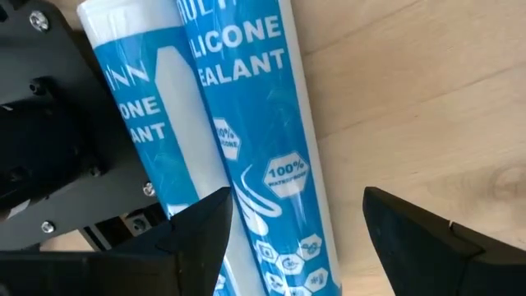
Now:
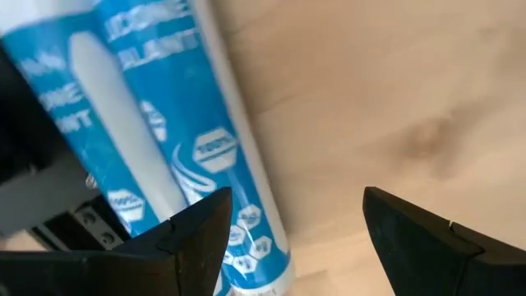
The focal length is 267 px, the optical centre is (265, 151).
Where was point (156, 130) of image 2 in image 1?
[225, 147]
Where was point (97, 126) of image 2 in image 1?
[169, 139]
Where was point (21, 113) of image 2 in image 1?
[94, 118]
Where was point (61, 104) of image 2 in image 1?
[139, 114]
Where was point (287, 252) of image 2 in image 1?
[340, 286]
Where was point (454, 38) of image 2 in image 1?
out of view
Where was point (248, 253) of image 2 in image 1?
[303, 285]
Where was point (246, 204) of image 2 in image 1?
[309, 233]
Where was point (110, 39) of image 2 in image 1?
[196, 55]
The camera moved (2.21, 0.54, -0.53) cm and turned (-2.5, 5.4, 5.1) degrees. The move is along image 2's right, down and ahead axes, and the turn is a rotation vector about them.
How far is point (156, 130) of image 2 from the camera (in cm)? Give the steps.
In image 1: (225, 147)
Lens distortion: small
With the camera's turn undone = (225, 147) rotated by (2.5, -5.4, -5.1) degrees = (198, 140)
Parallax in x = 198 - 156 = 42 px
Pixels from centre = 198 - 265 = -67 px
Depth = (focal length * move right - pixels from centre * move ahead) / parallax = (267 * 2.21 - (-67) * (-0.53)) / 42 = (590.07 - 35.51) / 42 = 554.56 / 42 = 13.2 cm
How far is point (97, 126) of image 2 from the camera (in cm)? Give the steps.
In image 1: (169, 139)
Lens distortion: small
With the camera's turn undone = (169, 139) rotated by (2.5, -5.4, -5.1) degrees = (138, 137)
Parallax in x = 138 - 97 = 41 px
Pixels from centre = 138 - 265 = -127 px
Depth = (focal length * move right - pixels from centre * move ahead) / parallax = (267 * 2.21 - (-127) * (-0.53)) / 41 = (590.07 - 67.31) / 41 = 522.76 / 41 = 12.8 cm
